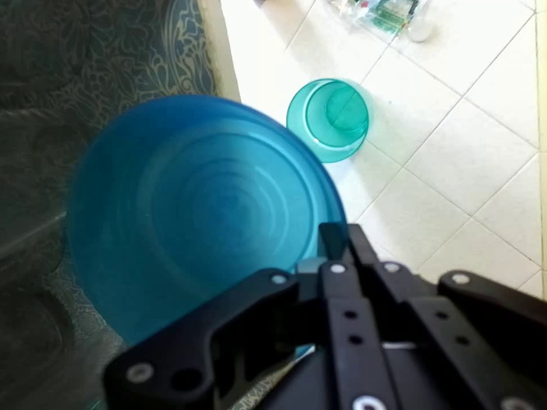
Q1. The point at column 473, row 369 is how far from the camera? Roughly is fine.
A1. about 8 cm

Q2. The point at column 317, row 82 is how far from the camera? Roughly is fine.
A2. about 44 cm

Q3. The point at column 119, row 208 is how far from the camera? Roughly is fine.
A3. about 19 cm

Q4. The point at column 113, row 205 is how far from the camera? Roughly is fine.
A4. about 19 cm

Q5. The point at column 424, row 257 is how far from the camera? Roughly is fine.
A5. about 59 cm

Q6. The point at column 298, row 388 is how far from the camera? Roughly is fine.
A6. about 8 cm

